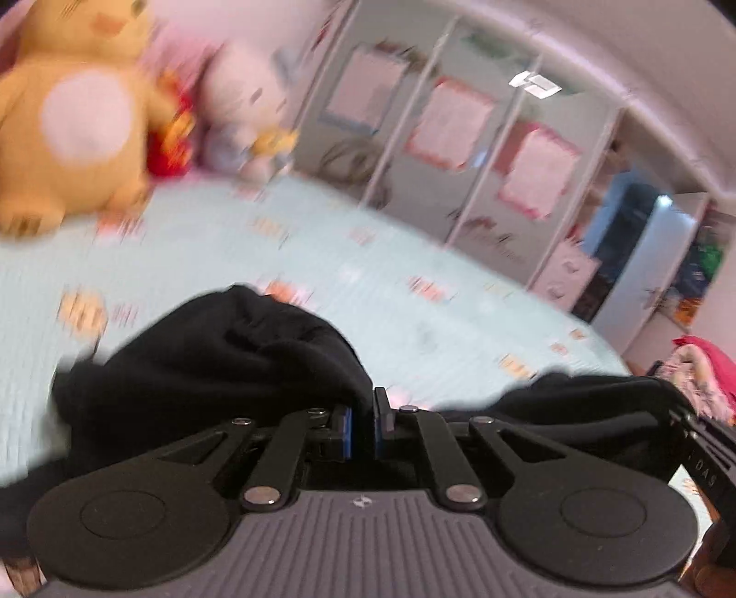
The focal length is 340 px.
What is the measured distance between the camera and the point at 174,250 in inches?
23.82

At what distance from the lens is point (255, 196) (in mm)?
1081

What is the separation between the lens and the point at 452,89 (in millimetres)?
1910

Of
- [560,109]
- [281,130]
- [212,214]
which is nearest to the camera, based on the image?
[212,214]

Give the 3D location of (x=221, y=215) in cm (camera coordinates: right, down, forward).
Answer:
(-38.0, -25.8, 83.3)

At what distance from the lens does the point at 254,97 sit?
1.011 metres

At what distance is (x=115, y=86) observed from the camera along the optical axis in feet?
1.481

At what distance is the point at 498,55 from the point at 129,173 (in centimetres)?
233.7

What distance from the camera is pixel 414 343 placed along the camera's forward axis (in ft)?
2.258

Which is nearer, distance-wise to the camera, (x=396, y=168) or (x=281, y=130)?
(x=281, y=130)

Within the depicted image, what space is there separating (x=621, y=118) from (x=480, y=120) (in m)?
1.173

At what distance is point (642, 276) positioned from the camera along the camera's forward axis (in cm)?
229.8

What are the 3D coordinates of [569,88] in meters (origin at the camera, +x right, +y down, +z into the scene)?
(1.430, -1.554, 1.681)

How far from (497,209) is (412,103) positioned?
93.9 cm

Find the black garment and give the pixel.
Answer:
[239,364]

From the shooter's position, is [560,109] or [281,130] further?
[560,109]

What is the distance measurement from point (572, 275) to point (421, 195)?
1259 millimetres

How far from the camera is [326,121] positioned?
2163 mm
